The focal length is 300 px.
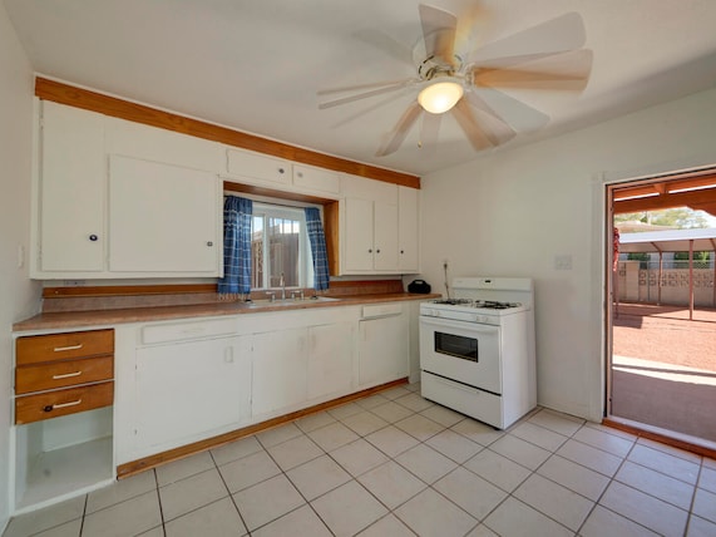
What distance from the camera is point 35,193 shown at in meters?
1.84

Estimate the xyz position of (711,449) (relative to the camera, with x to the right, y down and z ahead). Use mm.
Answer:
(2345, 1203, 2033)

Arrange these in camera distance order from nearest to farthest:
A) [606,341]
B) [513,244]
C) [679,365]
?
[606,341]
[513,244]
[679,365]

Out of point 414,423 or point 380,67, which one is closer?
point 380,67

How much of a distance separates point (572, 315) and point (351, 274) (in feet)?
6.84

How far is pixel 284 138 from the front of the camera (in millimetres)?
2756

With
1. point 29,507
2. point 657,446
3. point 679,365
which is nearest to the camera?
point 29,507

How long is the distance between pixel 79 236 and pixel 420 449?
8.84 feet

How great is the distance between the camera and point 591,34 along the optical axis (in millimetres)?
1533

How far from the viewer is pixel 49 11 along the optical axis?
1.41 meters

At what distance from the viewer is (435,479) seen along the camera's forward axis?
1.83 metres

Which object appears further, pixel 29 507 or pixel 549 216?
pixel 549 216

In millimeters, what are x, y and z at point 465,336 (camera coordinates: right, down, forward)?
(915, 582, 2590)

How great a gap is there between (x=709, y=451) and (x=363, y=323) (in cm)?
256

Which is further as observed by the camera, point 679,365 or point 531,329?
point 679,365

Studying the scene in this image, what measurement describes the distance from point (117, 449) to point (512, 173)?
3800 mm

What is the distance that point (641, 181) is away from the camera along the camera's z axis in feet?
7.77

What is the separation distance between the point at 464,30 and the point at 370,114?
96cm

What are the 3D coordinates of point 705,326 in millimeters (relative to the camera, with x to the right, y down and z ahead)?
(6381, 1074, 5633)

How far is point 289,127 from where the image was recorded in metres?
2.54

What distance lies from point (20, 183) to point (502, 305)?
11.3 ft

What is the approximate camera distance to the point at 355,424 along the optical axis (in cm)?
249

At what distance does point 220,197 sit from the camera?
8.14 feet
